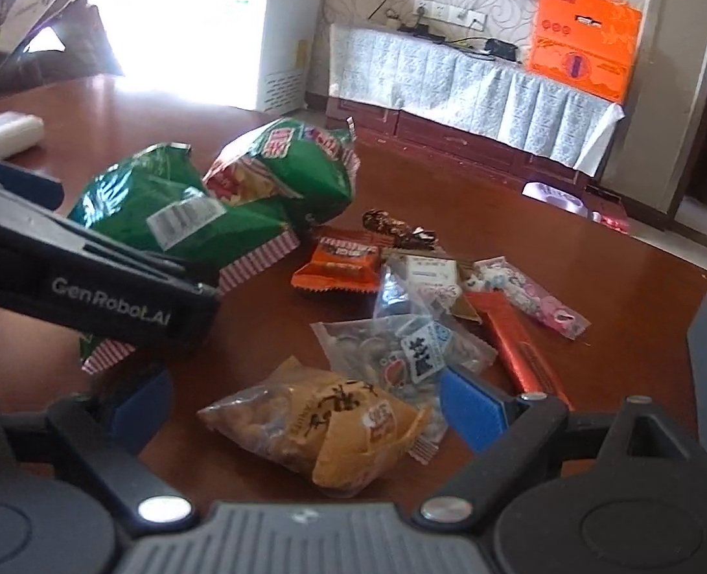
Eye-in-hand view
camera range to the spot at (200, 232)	207 mm
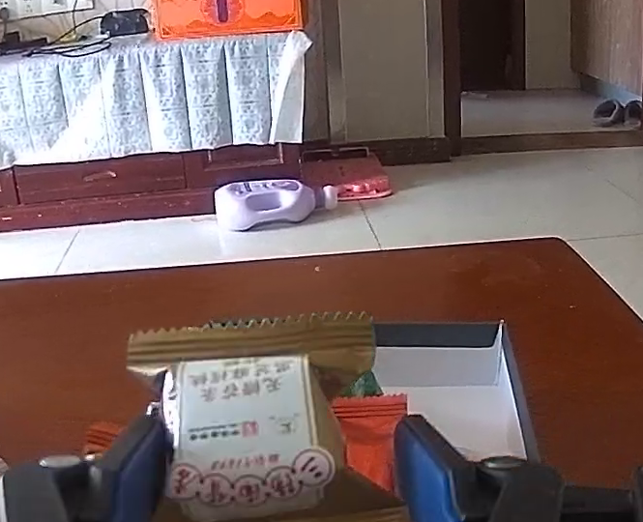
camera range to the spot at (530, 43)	3670 mm
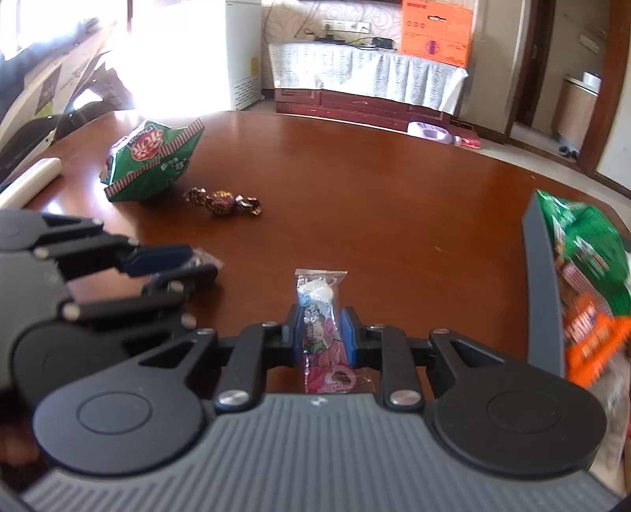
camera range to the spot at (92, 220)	135 mm
